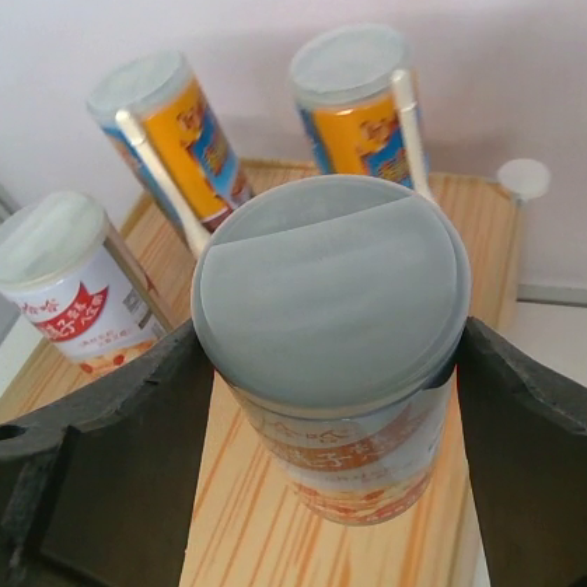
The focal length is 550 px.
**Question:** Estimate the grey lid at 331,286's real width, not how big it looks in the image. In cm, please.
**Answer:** Roughly 6.3 centimeters

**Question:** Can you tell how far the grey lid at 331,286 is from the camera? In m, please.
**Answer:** Roughly 0.123 meters

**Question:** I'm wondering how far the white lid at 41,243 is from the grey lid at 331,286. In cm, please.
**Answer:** Roughly 21.2 centimeters

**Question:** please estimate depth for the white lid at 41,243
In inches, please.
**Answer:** Roughly 10.7 inches

